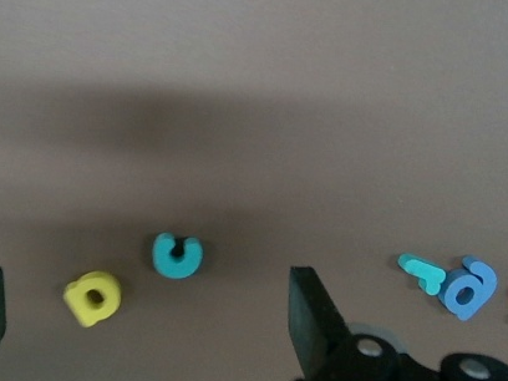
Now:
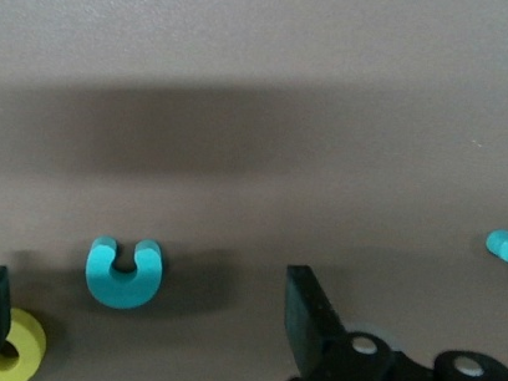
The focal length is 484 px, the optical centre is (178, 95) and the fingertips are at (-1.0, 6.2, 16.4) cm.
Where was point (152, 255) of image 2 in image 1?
[196, 248]
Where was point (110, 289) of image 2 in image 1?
[168, 266]
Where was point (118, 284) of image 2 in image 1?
[173, 263]
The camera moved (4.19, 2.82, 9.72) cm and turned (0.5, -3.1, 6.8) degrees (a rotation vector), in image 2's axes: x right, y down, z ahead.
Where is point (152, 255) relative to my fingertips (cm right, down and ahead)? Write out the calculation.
Match in image 1: (196, 248)
Lens distortion: small
Without the rotation = (196, 248) rotated by (-0.5, 3.1, -6.8) degrees = (241, 249)
Disparity in x = 241 - 152 = 89 px
Pixels from centre = 241 - 178 = 63 px
Depth = (focal length × move right - pixels from centre × move ahead) / disparity = (484 × 4.19 - 63 × 9.72) / 89 = (2027.96 - 612.36) / 89 = 1415.6 / 89 = 15.9 cm
Right of the camera = (x - centre x) × depth / focal length = (152 - 178) × 15.9 / 484 = -0.9 cm
Down from the camera = (y - centre y) × depth / focal length = (255 - 95) × 15.9 / 484 = 5.3 cm
Offset = (right, down, depth) - fingertips = (-0.9, 5.3, 15.9) - (-1.0, 6.2, 16.4) = (0.1, -0.9, -0.5) cm
Between the fingers? yes
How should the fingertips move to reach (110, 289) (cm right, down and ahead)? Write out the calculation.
Match in image 1: (168, 266)
Lens distortion: small
Without the rotation = (168, 266) rotated by (-0.5, 3.1, -6.8) degrees = (215, 269)
Disparity in x = 215 - 110 = 105 px
Pixels from centre = 215 - 178 = 37 px
Depth = (focal length × move right - pixels from centre × move ahead) / disparity = (484 × 4.19 - 37 × 9.72) / 105 = (2027.96 - 359.64) / 105 = 1668.32 / 105 = 15.9 cm
Right of the camera = (x - centre x) × depth / focal length = (110 - 178) × 15.9 / 484 = -2.2 cm
Down from the camera = (y - centre y) × depth / focal length = (289 - 95) × 15.9 / 484 = 6.4 cm
Offset = (right, down, depth) - fingertips = (-2.2, 6.4, 15.9) - (-1.0, 6.2, 16.4) = (-1.2, 0.2, -0.5) cm
Between the fingers? yes
